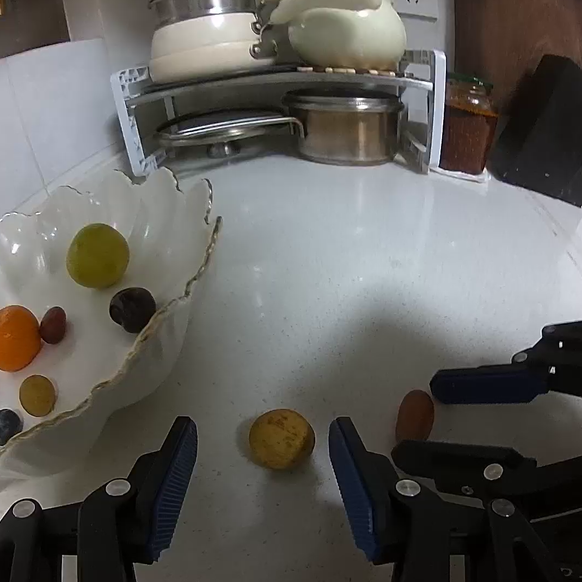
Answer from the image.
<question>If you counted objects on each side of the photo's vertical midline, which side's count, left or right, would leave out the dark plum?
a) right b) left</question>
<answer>a)</answer>
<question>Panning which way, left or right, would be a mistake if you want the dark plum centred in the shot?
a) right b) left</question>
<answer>a)</answer>
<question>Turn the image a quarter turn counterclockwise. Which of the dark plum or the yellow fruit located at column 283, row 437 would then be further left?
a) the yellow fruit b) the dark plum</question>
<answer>b)</answer>
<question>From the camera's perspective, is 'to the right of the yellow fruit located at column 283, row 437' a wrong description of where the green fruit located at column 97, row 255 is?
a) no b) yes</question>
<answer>b)</answer>
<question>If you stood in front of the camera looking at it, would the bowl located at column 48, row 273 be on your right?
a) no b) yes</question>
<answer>b)</answer>
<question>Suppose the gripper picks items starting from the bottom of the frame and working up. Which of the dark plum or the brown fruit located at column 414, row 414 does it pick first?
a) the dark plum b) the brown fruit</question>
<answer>b)</answer>
